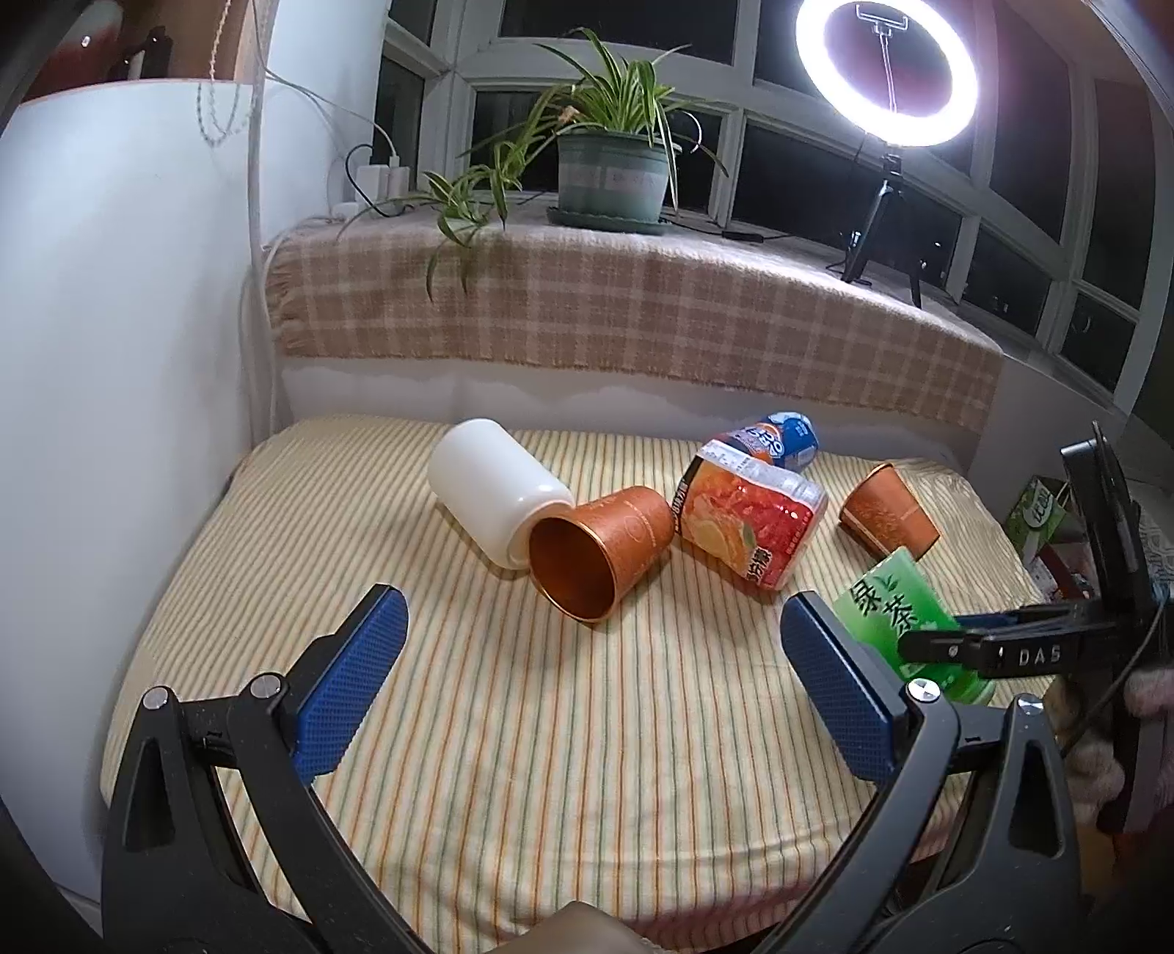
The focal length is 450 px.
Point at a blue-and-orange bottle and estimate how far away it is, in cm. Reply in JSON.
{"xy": [789, 439], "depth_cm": 38.1}
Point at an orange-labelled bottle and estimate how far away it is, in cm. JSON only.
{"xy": [749, 514], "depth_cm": 27.7}
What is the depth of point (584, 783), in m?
0.187
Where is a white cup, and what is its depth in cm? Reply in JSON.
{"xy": [492, 489], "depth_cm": 28.0}
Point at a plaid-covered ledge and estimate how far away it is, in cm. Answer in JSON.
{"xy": [624, 309], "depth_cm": 40.7}
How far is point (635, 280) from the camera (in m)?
0.390
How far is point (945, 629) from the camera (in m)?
0.184
